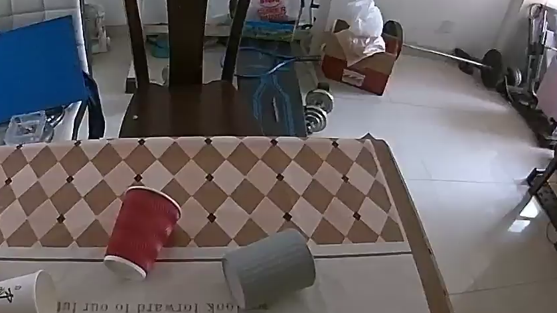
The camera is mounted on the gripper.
**If a cloth is pulled across the picture starting from the right edge, which gets covered first: the red cup located at (145, 223) or the grey ribbed cup located at (271, 268)?
a. the grey ribbed cup
b. the red cup**
a

**If the image were rotated 180 degrees in its own plane, which side of the red cup located at (145, 223) would the grey ribbed cup located at (271, 268) be on, right or left?
a. left
b. right**
a

